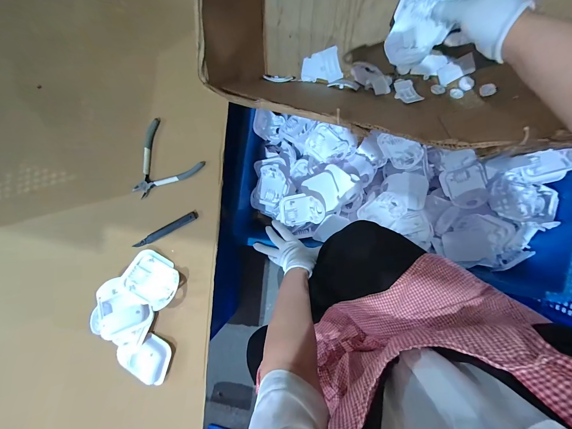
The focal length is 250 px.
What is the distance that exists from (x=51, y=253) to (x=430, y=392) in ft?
2.927

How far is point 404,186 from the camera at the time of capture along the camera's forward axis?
1.992ft

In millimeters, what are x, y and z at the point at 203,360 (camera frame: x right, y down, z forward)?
(-160, 285, 480)

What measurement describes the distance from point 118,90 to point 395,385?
732 mm

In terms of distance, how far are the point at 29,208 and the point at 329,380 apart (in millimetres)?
764

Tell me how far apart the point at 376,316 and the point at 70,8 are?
778 mm

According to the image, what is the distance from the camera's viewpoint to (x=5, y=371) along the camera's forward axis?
22.78 inches

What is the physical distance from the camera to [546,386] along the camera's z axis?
164mm

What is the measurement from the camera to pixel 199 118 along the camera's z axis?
1.554ft

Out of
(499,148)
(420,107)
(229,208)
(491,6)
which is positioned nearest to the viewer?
(491,6)

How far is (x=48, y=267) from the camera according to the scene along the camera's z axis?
67.0 centimetres

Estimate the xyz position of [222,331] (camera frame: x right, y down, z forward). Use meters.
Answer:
(-0.219, 0.404, 0.846)

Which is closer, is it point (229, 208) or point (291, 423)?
point (291, 423)

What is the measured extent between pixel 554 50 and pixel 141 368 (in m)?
0.769

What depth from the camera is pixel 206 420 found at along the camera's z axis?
0.882m

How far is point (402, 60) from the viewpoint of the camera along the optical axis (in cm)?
43.1

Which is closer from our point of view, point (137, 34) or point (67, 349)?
point (137, 34)

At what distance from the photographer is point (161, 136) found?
47.3 cm

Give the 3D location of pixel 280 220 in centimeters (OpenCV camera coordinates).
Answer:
(-1.4, 1.4, 61.1)

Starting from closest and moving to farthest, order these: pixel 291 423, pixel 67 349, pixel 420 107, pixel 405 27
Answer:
pixel 291 423, pixel 405 27, pixel 420 107, pixel 67 349

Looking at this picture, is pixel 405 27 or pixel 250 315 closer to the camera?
pixel 405 27

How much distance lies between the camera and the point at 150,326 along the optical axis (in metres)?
0.483

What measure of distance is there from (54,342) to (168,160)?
2.194 ft
